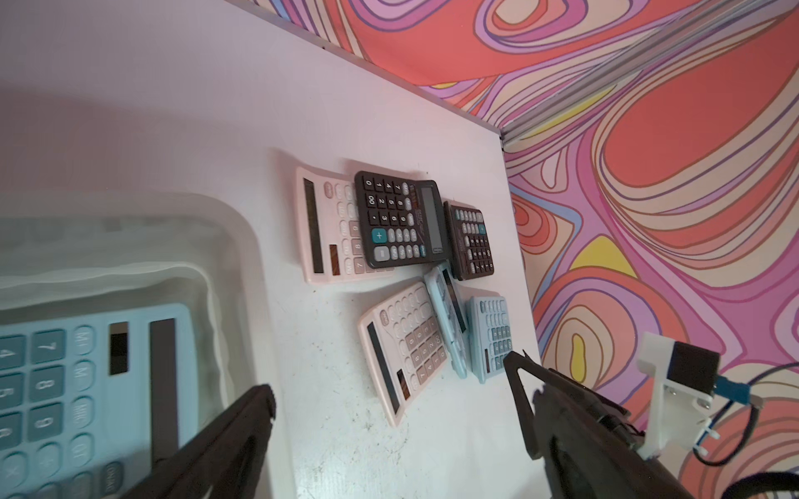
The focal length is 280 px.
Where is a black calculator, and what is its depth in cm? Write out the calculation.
Pixel: (400, 208)
Opposite edges: (396, 177), (408, 264)
Apparent size = sqrt((408 - 396)**2 + (264 - 177)**2) = 88 px
True size ~ 11.8 cm
Distance = focal length * true size / apparent size = 280 * 11.8 / 88 = 37.5 cm
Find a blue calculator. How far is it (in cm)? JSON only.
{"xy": [489, 324], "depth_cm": 46.5}
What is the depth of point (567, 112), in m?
0.63
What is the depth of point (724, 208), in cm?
43.7
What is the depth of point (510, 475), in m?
0.46
